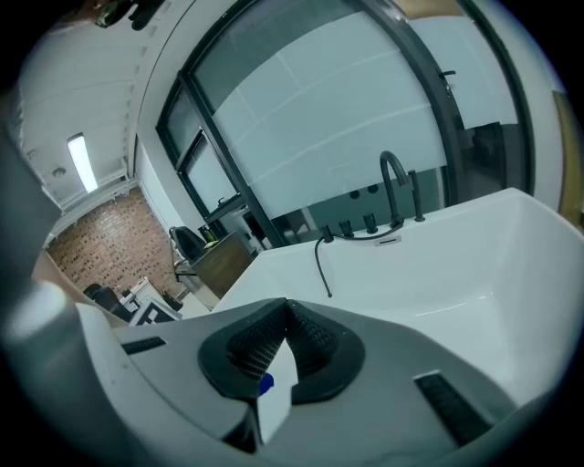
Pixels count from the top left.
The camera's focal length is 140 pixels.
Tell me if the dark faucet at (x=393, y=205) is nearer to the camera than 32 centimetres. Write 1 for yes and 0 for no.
0

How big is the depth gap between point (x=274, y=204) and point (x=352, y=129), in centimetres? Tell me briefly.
The depth of point (x=274, y=204) exceeds that of point (x=352, y=129) by 51.7 centimetres.

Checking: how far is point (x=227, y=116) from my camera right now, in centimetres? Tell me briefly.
The distance between the lens and point (x=227, y=116) is 87.3 centimetres.

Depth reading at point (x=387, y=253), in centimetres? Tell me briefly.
The camera sees point (x=387, y=253) at a depth of 46.3 centimetres.

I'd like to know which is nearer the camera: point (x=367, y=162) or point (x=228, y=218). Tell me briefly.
Of point (x=367, y=162) and point (x=228, y=218), the one in front from the camera's view is point (x=367, y=162).

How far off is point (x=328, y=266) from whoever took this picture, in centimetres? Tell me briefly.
Point (x=328, y=266) is at a depth of 60.4 centimetres.

